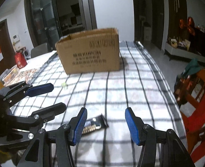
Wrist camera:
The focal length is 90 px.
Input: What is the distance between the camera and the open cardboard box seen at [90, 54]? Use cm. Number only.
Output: 29.1
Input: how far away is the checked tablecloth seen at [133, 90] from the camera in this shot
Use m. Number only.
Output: 0.259
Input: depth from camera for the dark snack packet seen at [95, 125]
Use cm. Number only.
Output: 18.4
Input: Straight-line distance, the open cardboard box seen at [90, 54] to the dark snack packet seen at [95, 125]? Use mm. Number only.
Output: 223
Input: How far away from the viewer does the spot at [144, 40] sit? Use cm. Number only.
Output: 281.0
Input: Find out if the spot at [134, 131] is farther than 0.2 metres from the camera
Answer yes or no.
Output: No
